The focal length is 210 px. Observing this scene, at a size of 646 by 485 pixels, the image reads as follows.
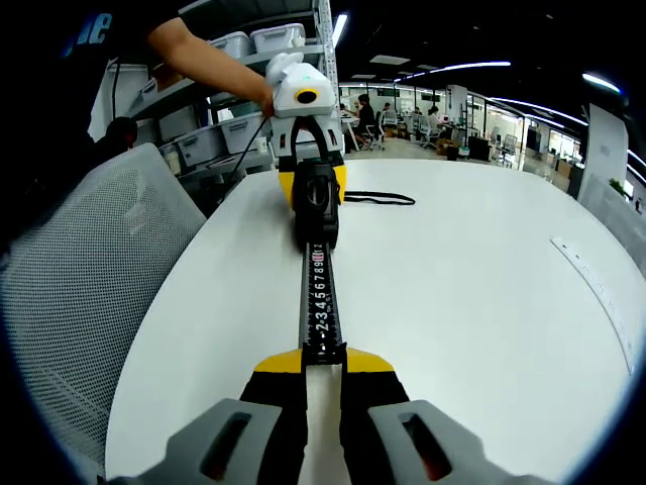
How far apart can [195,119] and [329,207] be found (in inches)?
107.56

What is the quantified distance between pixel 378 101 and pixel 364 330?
21.998 ft

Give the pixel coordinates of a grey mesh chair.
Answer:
(92, 263)

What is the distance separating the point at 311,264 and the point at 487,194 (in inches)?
15.73

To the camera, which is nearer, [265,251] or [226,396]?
[226,396]

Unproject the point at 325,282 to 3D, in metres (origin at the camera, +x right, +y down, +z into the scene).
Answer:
(-0.001, 0.026, 0.168)

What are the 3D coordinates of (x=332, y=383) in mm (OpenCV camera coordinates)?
(3, 86, 118)

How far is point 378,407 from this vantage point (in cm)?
5.4

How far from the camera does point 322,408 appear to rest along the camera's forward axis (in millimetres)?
104

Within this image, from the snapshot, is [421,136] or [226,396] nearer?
[226,396]

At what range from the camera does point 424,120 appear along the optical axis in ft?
13.94

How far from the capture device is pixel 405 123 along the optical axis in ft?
16.07

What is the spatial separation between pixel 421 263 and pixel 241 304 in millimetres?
178

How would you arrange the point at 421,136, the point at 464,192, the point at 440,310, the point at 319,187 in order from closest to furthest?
the point at 440,310 → the point at 319,187 → the point at 464,192 → the point at 421,136

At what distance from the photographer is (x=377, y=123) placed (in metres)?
4.04

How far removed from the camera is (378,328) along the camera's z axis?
0.488 feet

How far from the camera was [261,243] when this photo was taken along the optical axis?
0.840 feet

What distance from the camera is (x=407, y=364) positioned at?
0.12 meters
